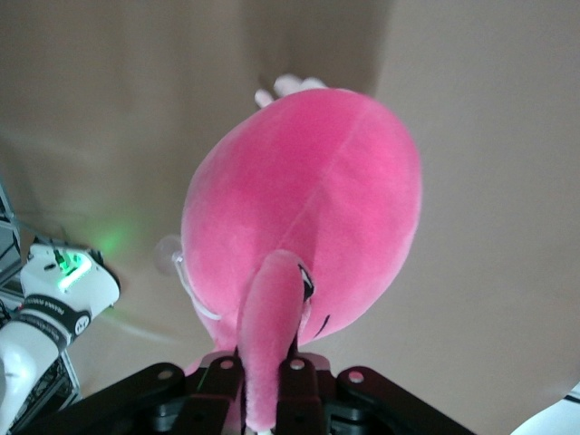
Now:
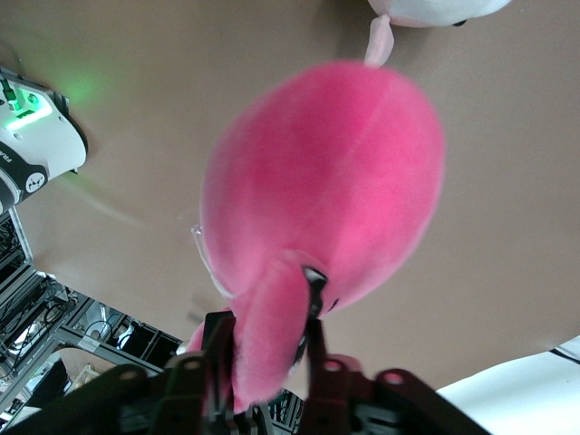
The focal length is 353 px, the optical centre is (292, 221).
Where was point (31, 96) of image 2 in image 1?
[75, 256]
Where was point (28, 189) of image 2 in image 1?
[77, 332]
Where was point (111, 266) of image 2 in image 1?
hidden
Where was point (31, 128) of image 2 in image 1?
[76, 282]
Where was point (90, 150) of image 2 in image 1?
[122, 287]
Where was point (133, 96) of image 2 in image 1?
[151, 243]
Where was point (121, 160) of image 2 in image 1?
[148, 292]
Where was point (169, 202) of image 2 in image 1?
[191, 319]
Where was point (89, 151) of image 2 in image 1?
[122, 288]
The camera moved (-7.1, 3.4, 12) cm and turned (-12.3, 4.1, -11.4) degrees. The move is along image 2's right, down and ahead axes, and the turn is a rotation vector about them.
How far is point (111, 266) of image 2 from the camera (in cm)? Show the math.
Match in image 1: hidden, so can't triangulate
Estimated depth ≈ 100.9 cm
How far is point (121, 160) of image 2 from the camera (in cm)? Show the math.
Match in image 1: (148, 292)
Lens distortion: small
With the camera's turn undone = (148, 292) rotated by (12.3, -4.1, 11.4) degrees = (116, 184)
Shift in y = 184 − 160 = 24 px
Pixels from centre = 184 − 221 = -37 px
Depth = (focal length × move down − pixels from centre × move ahead) / shift = (353 × 3.4 − (-37) × 12) / 24 = (1200.2 − (-444)) / 24 = 1644.2 / 24 = 68.5 cm
